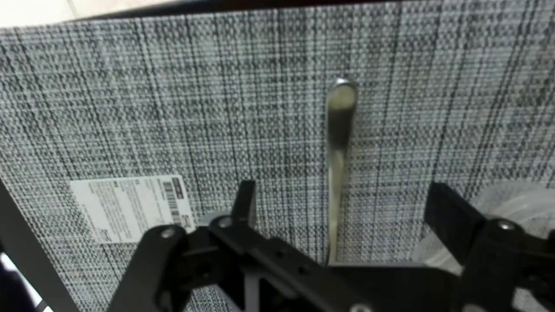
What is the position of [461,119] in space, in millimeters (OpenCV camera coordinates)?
(83, -17, 145)

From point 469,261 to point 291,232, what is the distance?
105 mm

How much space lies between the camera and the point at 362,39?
129 mm

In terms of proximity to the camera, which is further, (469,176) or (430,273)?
(469,176)

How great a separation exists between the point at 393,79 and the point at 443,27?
0.026 m

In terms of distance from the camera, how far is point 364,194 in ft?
0.551

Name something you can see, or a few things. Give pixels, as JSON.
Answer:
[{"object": "clear container", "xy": [516, 199]}]

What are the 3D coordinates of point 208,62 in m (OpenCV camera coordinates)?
(-0.030, -0.041, 0.136)

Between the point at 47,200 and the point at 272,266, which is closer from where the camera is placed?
the point at 272,266

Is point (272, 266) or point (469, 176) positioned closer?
point (272, 266)

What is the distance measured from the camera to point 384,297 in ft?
0.268

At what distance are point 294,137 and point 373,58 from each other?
1.92 inches

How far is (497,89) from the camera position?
138 mm

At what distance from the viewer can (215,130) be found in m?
0.152

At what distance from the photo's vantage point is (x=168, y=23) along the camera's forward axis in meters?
0.128

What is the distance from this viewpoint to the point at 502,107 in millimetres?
142

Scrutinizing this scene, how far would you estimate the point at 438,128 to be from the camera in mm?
148

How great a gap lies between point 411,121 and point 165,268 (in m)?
0.119
